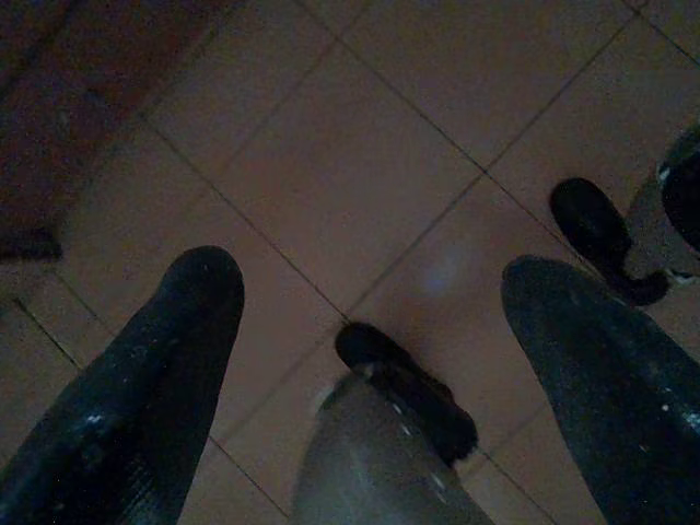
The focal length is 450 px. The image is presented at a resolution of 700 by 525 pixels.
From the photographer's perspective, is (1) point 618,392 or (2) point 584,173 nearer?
(1) point 618,392

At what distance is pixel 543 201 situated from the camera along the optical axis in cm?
61.1

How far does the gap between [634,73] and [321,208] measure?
0.457m

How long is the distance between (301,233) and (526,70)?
0.382 meters

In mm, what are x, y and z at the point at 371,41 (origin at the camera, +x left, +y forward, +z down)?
(-24, 625, -311)

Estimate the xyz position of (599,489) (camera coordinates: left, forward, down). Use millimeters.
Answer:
(-40, 72, 37)

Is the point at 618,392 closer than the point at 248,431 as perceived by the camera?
Yes

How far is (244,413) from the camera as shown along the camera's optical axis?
0.663m

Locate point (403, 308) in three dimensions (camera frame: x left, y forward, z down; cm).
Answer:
(-7.0, 64.2, 6.8)

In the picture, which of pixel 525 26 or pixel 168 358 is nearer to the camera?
pixel 168 358

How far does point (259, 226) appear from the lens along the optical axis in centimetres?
65.1

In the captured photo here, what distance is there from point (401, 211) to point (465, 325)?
0.185m

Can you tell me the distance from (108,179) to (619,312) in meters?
0.741

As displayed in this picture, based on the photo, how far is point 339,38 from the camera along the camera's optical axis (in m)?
0.628

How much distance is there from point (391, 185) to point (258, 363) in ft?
1.068

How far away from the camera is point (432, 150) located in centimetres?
62.5

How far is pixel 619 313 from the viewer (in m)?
0.071

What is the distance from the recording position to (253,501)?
669 mm

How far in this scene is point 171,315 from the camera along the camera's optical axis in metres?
0.071

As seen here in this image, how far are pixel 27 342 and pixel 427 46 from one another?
0.756m

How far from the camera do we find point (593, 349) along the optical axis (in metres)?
0.070
